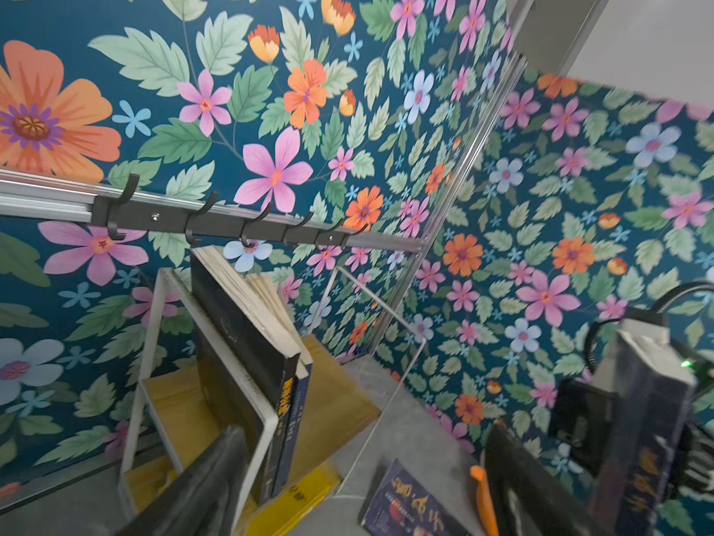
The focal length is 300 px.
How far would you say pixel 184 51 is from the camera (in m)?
0.313

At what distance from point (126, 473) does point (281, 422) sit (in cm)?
35.7

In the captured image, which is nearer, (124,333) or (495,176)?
(124,333)

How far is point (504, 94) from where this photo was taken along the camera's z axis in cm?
81.3

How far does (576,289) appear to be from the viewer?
0.734 meters

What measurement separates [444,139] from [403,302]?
503 millimetres

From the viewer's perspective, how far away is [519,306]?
0.813m

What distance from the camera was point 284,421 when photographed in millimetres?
253

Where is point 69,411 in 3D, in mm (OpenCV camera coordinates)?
(-396, 185, 424)

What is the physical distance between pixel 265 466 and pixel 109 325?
0.969 ft

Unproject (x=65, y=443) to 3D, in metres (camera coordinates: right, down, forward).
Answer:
(-0.417, 0.236, 0.440)

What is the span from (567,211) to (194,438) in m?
0.882

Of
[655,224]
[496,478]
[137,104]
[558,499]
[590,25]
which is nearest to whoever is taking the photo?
[558,499]

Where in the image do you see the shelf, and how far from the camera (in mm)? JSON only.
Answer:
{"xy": [342, 399], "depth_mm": 492}

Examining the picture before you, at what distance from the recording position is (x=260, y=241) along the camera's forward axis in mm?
516

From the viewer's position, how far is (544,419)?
782 millimetres

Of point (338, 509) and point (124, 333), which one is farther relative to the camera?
point (338, 509)

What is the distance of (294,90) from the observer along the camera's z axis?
41.2cm
